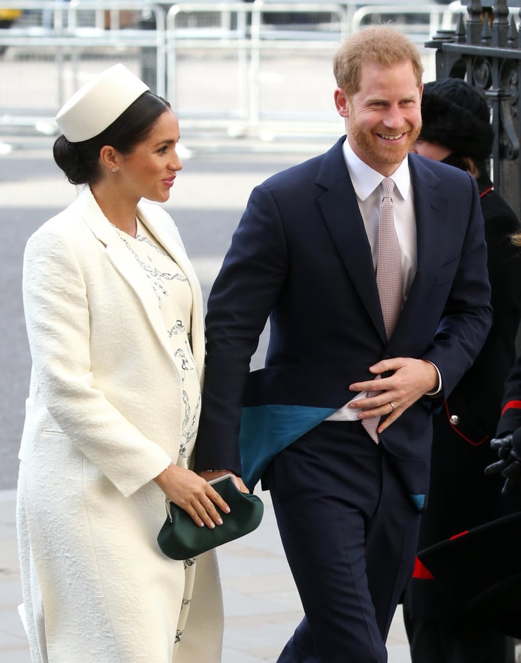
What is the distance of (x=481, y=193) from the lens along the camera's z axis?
8117 millimetres

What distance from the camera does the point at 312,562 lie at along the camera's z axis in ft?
21.2

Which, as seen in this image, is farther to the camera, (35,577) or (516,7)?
(516,7)

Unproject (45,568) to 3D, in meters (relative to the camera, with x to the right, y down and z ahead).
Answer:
(-0.49, 0.54, 6.20)

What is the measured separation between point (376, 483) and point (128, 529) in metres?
0.78

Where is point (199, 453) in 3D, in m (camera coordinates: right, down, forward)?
(-0.15, 0.29, 6.46)

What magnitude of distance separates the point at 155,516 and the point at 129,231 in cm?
68

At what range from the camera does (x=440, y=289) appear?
22.1ft

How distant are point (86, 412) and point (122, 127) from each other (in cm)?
71

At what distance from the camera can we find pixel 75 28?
38656 millimetres

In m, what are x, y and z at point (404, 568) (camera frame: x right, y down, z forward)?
(0.36, 0.59, 6.82)

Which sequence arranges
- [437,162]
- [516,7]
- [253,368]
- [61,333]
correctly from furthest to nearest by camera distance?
[253,368] > [516,7] > [437,162] > [61,333]

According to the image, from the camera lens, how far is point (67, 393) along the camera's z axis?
19.3 ft

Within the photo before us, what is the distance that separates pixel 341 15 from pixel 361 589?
31121mm

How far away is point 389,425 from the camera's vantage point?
260 inches

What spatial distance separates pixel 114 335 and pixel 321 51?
105ft

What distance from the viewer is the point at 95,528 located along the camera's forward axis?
6062mm

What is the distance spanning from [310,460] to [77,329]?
90 centimetres

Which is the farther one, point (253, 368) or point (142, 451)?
point (253, 368)

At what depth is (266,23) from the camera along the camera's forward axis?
4287 cm

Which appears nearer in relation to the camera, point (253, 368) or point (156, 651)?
point (156, 651)

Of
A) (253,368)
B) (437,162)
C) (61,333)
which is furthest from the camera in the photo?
(253,368)

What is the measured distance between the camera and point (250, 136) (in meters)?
37.0
